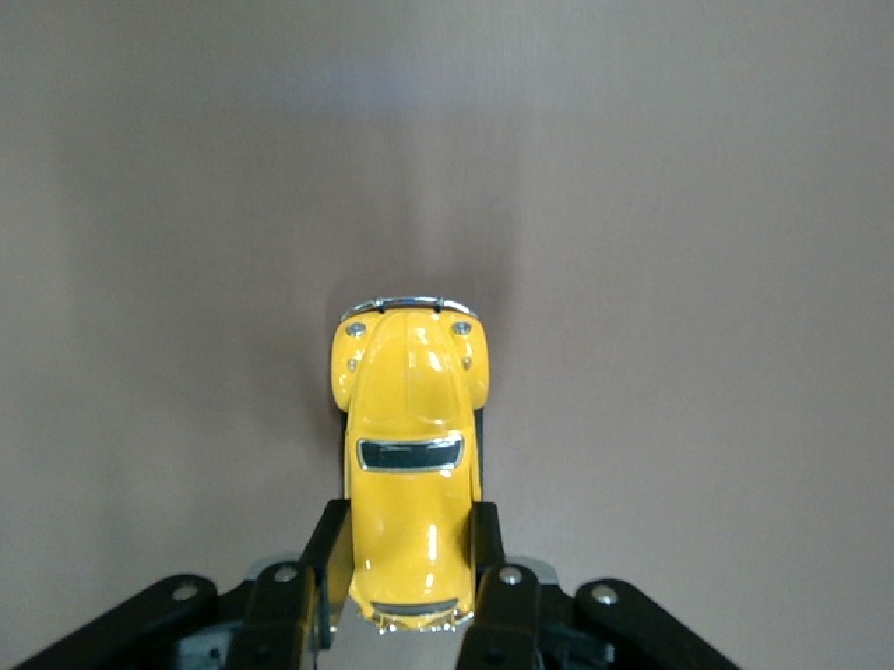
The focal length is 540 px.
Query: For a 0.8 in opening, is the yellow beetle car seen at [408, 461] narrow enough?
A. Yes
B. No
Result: B. No
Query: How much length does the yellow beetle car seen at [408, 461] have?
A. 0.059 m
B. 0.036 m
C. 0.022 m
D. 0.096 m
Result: D. 0.096 m
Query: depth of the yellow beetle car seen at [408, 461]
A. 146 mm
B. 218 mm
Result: A. 146 mm
